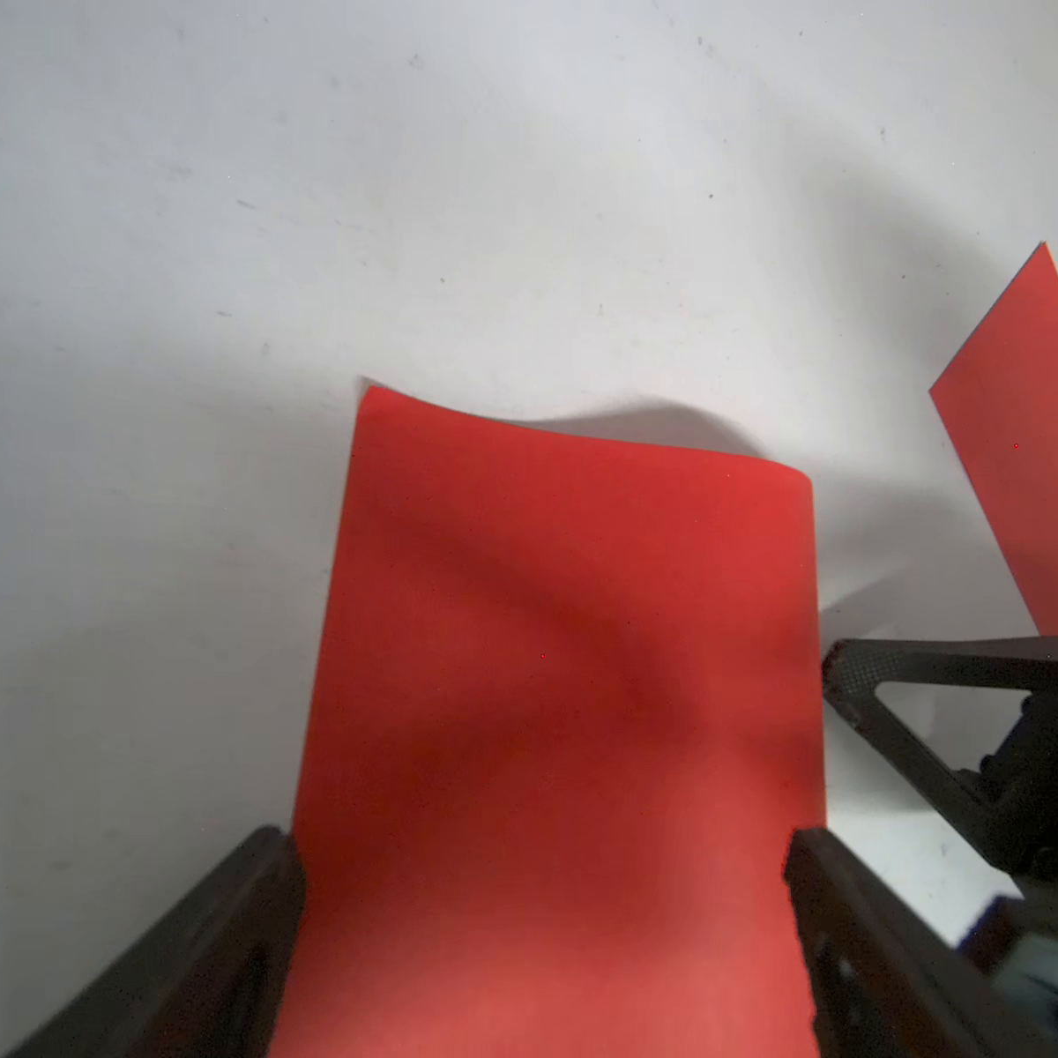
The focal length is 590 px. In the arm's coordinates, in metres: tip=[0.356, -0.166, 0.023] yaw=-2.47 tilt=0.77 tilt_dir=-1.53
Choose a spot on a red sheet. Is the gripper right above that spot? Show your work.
Red sheet: at (562, 773)
Spot straight below the gripper: (505, 825)
Gap right in the picture: about 0.011 m
Gap up in the picture: about 0.006 m
Picture right, in the arm's axes = (cos(yaw), sin(yaw)) = (cos(-2.47), sin(-2.47)) = (-0.783, -0.622)
Picture up, in the arm's axes = (-sin(yaw), cos(yaw)) = (0.622, -0.783)
Move = gap right * picture right + gap up * picture up = 0.011 * (-0.783, -0.622) + 0.006 * (0.622, -0.783) = (-0.005, -0.012) m
Target = tip + move = (0.356, -0.166) + (-0.005, -0.012) = (0.351, -0.178) m
Length of the move = sqrt((-0.005)^2 + (-0.012)^2) = 0.013 m
Lined up (within 0.02 m)? 0.013 < 0.02, so yes
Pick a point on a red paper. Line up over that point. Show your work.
Red paper: at (1020, 398)
Spot straight below the gripper: (505, 825)
Gap right in the picture: about 0.234 m
Gap up in the picture: about 0.113 m
Picture right, in the arm's axes = (cos(yaw), sin(yaw)) = (cos(-2.47), sin(-2.47)) = (-0.783, -0.622)
Picture up, in the arm's axes = (-sin(yaw), cos(yaw)) = (0.622, -0.783)
Move = gap right * picture right + gap up * picture up = 0.234 * (-0.783, -0.622) + 0.113 * (0.622, -0.783) = (-0.113, -0.234) m
Target = tip + move = (0.356, -0.166) + (-0.113, -0.234) = (0.243, -0.400) m
Length of the move = sqrt((-0.113)^2 + (-0.234)^2) = 0.260 m
Lined up before moving (within 0.02 m)? 0.260 >= 0.02, so no
